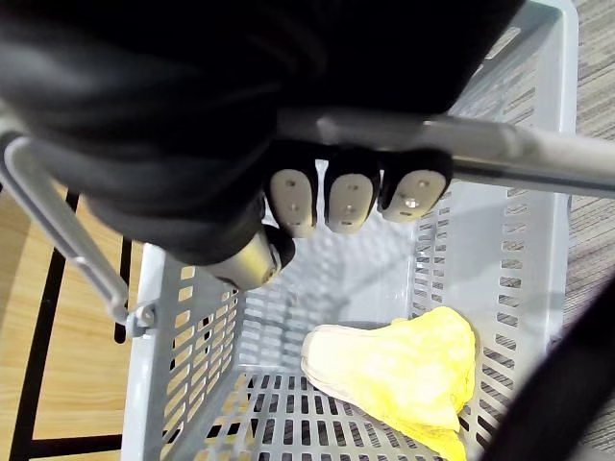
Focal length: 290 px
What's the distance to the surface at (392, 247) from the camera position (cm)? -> around 35.7 cm
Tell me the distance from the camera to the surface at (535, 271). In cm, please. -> around 18.5 cm
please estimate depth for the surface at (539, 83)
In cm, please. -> around 18.9 cm
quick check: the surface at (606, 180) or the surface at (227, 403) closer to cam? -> the surface at (606, 180)
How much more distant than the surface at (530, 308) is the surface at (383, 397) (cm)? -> around 7.2 cm
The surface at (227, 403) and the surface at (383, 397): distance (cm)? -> around 14.2 cm
